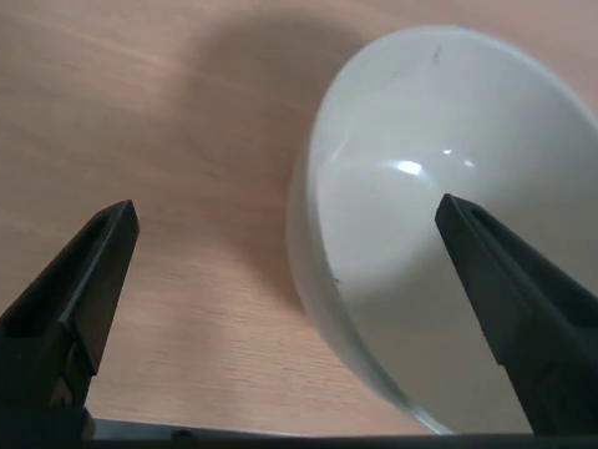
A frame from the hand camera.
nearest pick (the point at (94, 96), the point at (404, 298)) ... The point at (94, 96)
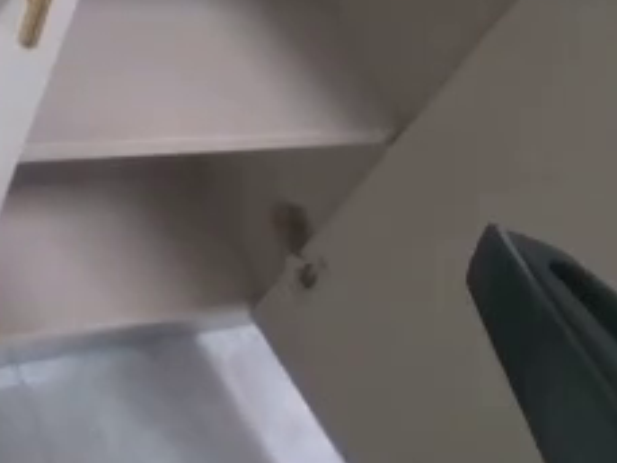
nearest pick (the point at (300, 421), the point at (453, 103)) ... The point at (453, 103)
